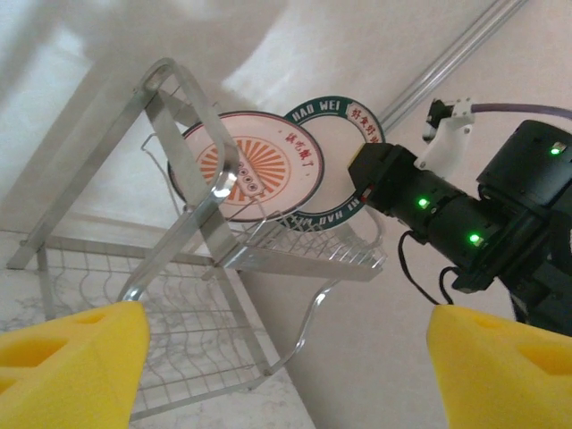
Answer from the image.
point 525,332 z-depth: 0.07 m
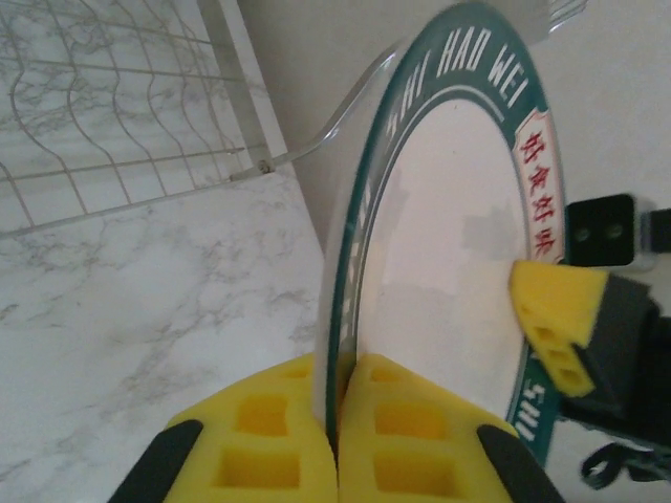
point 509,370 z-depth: 0.17 m
